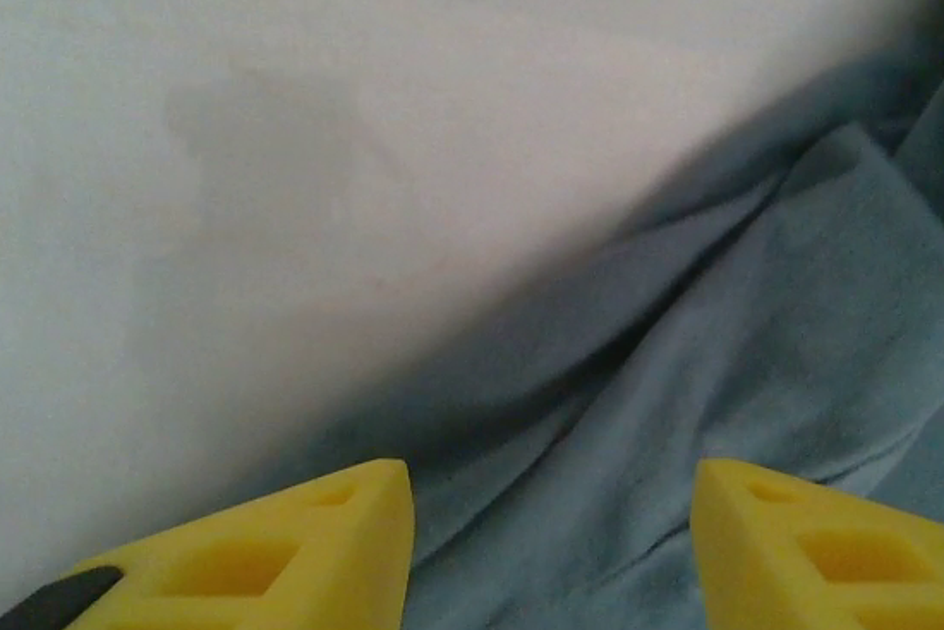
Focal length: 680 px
From the fingertips, how far forward (along the gripper axis) is the grey cloth @ (x=847, y=304)? Answer in cm. Use a full sentence.
The forward distance from the fingertips along the gripper's pointing direction to the grey cloth @ (x=847, y=304) is 5.2cm.

so is the grey cloth @ (x=847, y=304) left of the tool tip or what
no

